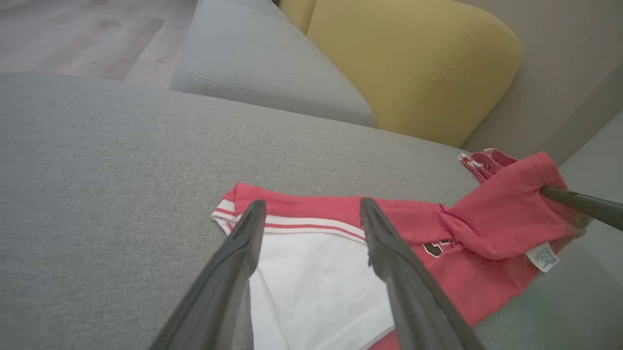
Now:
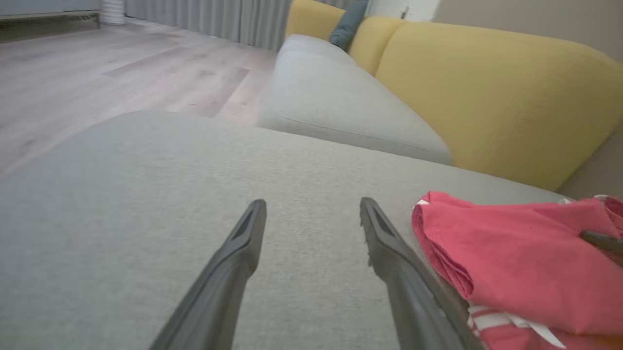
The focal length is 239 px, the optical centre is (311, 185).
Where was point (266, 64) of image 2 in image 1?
[186, 14]
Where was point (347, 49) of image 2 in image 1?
[278, 2]
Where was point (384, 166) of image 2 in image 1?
[304, 128]
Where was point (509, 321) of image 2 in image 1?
hidden
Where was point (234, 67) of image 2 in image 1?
[145, 17]
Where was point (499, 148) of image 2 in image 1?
[414, 109]
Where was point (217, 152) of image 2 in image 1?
[108, 120]
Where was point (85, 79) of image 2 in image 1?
out of view
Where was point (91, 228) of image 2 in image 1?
out of view
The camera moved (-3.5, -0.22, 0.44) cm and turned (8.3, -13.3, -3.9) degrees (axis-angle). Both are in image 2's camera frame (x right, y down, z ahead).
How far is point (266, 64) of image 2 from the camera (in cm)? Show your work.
Match in image 1: (186, 14)
Lens distortion: too large to triangulate
Depth ≈ 249.7 cm
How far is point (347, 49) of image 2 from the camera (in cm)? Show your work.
Match in image 1: (278, 2)
Lens distortion: small
With the camera's turn undone = (278, 2) rotated by (-8.3, 13.3, 3.9) degrees = (345, 52)
Shift in y = 52 − 49 = 3 px, too small to triangulate
Depth ≈ 221.3 cm
